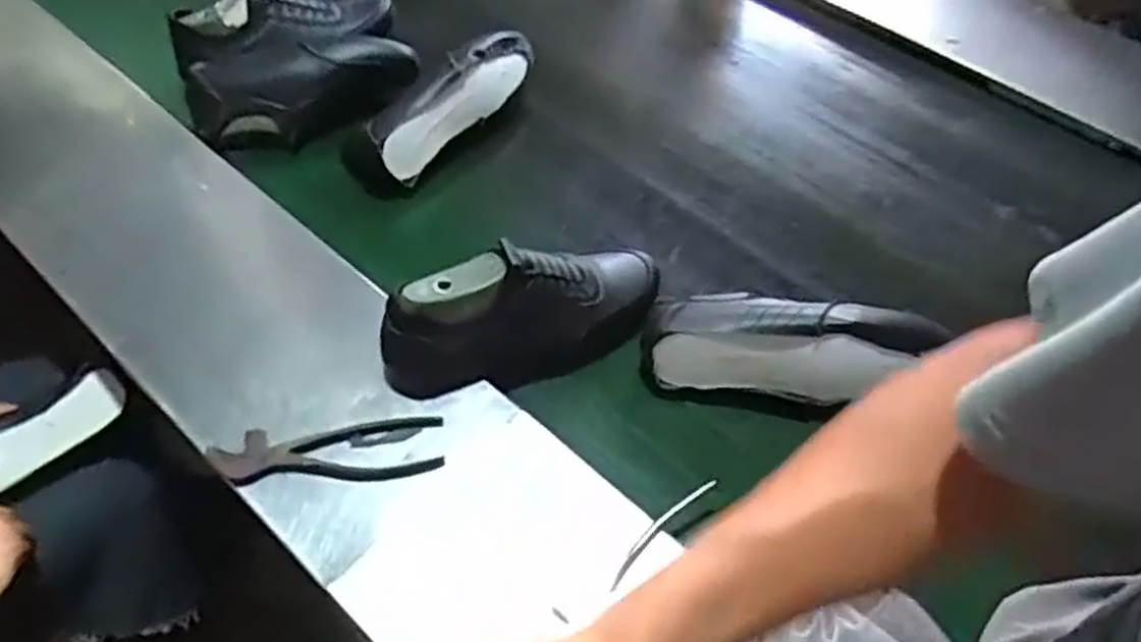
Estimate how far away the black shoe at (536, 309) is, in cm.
76.4
